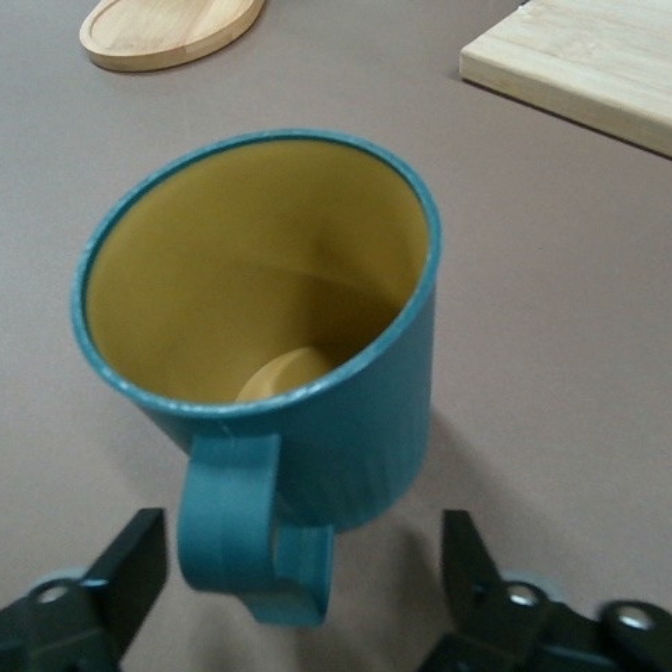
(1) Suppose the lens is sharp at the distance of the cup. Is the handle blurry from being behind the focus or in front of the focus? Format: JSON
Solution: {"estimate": "in front of the focus"}
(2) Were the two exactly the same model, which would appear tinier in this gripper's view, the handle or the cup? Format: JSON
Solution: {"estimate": "the cup"}
